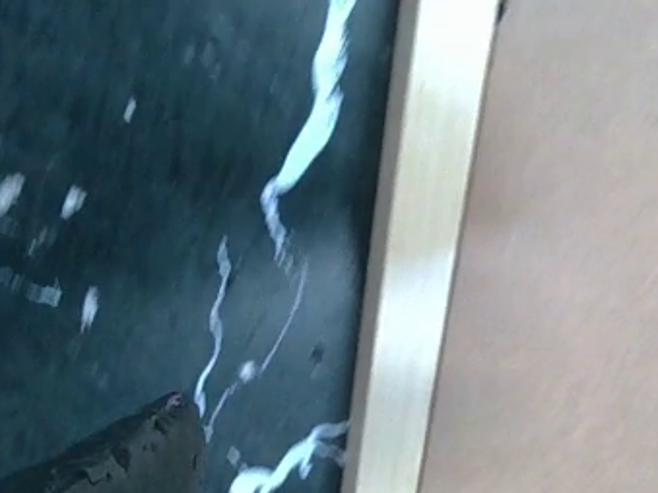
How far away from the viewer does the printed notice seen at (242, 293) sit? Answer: No printed notice in this image.
Distance of the wood rail seen at (416, 230) from the lens? Answer: Approx. 18.3 centimetres.
